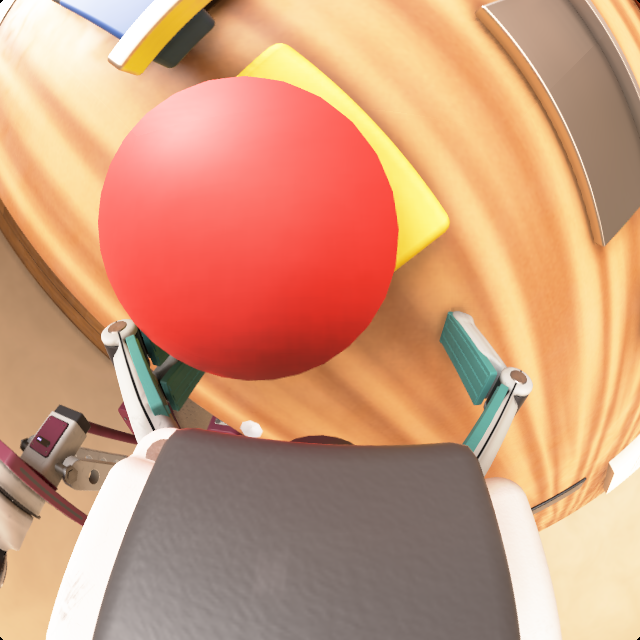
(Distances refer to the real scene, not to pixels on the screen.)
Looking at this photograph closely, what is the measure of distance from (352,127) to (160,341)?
0.180 ft

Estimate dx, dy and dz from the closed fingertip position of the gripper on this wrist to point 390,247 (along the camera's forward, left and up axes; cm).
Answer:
(-9.1, -0.8, 1.1)

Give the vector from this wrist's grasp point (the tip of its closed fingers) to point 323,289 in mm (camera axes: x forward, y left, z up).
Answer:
(-91, 3, 4)

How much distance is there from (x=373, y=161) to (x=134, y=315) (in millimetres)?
55

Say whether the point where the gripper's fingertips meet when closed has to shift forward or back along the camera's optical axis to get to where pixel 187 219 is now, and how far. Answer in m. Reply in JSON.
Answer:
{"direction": "back", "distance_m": 0.098}

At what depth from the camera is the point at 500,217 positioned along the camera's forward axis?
0.100m

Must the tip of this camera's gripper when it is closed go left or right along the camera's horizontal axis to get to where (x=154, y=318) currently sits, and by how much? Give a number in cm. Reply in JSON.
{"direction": "left", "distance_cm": 3.6}

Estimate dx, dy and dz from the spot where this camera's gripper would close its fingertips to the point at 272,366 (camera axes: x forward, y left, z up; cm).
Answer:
(-8.0, 1.3, -1.0)

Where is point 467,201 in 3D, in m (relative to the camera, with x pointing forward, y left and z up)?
(0.099, -0.064, 0.052)

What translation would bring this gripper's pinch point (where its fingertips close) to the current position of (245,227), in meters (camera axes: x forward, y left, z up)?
(-0.097, 0.014, 0.013)

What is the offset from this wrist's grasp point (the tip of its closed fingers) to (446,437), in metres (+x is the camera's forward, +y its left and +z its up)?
(0.050, -0.095, -0.092)

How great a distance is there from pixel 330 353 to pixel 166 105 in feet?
0.180

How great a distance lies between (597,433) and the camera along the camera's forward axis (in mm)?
208

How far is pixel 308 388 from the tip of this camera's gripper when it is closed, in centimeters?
4.9

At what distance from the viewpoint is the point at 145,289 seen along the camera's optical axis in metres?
0.042

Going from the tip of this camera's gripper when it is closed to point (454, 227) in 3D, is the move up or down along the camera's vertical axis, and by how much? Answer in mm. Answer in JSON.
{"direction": "up", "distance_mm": 41}

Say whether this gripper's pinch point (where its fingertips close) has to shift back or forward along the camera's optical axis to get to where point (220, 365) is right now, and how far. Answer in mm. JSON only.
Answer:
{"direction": "back", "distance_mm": 80}

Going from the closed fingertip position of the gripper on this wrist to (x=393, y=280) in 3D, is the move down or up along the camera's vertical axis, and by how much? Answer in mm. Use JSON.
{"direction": "up", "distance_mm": 18}

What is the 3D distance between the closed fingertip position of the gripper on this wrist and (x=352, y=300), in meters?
0.088

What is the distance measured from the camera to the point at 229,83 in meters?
0.028
